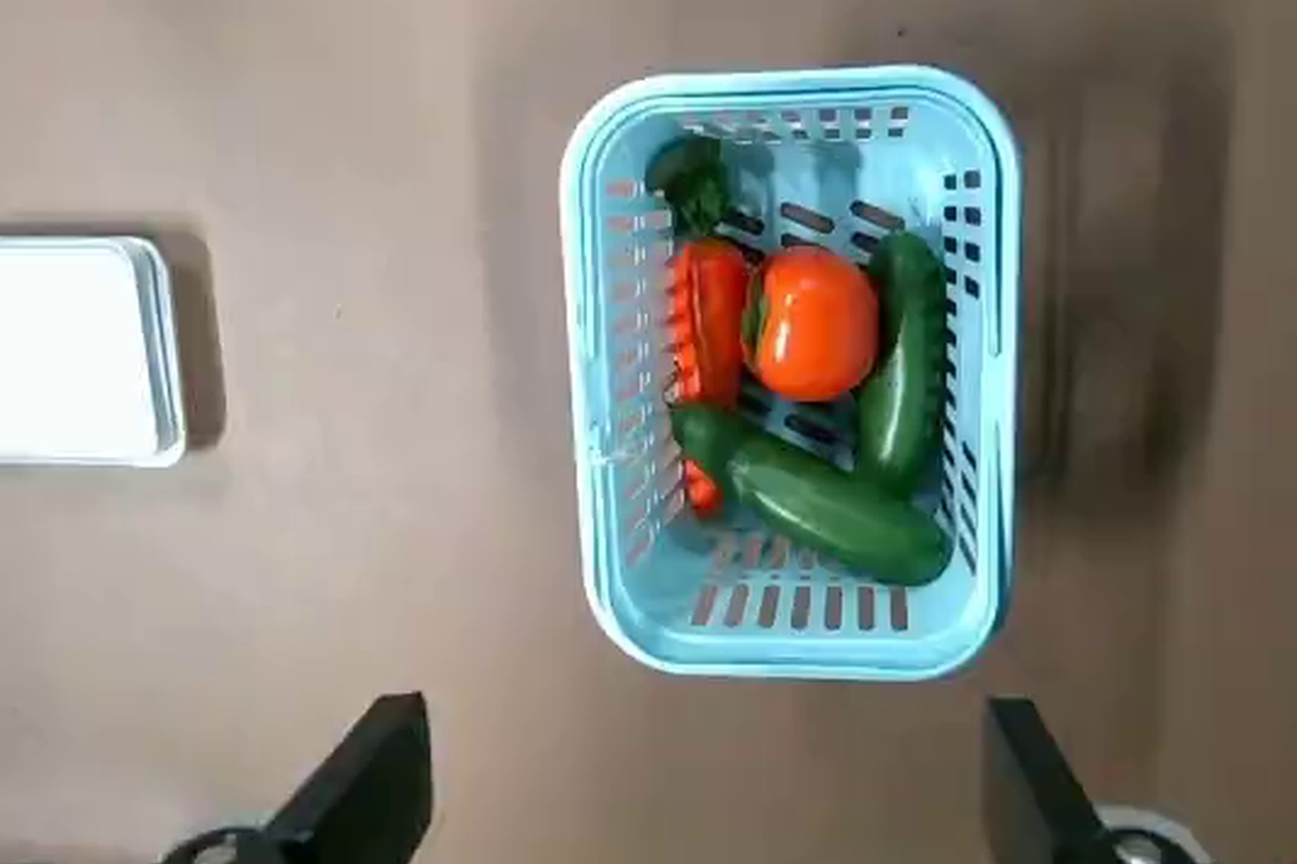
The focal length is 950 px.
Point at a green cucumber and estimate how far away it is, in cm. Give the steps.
Location: (823, 507)
Opposite edges: (671, 425), (942, 570)
Size in pixels = √((942 − 671)² + (570 − 425)²) = 307 px
Actual size ≈ 16.7 cm
Distance from the camera = focal length × actual size / size in pixels = 950 × 16.7 / 307 = 51.7 cm
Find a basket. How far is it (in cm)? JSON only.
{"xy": [845, 154], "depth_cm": 54.2}
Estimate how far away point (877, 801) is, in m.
0.620
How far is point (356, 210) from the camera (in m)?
0.580
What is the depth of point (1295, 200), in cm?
52.3
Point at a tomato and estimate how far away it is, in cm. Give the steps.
Location: (813, 324)
Opposite edges: (811, 247), (811, 400)
Size in pixels = 400 − 247 = 153 px
Actual size ≈ 8.2 cm
Distance from the camera = focal length × actual size / size in pixels = 950 × 8.2 / 153 = 50.9 cm
